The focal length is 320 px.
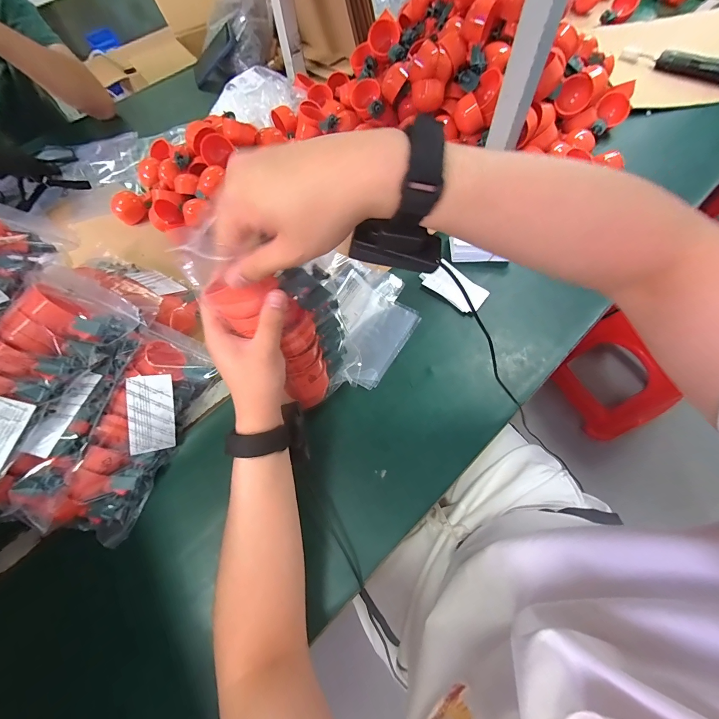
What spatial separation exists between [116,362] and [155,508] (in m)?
0.191

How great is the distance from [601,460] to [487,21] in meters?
1.243

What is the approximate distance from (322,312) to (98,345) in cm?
27.2

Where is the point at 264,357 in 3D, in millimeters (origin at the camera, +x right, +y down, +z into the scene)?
(-86, -2, 291)

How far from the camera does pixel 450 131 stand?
2.056 ft

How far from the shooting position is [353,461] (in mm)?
425

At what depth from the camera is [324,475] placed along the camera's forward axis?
1.360 ft

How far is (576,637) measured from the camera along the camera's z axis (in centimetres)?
21.1

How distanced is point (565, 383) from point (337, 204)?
3.715 feet

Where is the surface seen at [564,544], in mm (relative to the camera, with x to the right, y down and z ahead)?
(180, 163, 282)

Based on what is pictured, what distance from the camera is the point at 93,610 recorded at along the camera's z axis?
0.422 m

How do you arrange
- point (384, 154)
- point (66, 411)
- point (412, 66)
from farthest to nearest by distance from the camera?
point (412, 66), point (66, 411), point (384, 154)

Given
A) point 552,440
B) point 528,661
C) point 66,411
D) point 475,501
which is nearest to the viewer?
point 528,661

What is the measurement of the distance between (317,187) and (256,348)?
0.149 m

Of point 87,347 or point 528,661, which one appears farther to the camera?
point 87,347

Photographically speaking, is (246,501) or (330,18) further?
(330,18)

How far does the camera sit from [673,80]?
29.50 inches

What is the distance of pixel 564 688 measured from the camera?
201 mm

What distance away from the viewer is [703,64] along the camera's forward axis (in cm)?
71.2

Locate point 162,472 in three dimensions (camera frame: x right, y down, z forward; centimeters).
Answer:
(-26.9, 15.4, 43.9)

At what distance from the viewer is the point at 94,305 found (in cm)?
37.4

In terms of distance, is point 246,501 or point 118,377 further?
point 118,377

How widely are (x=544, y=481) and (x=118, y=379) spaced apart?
653mm
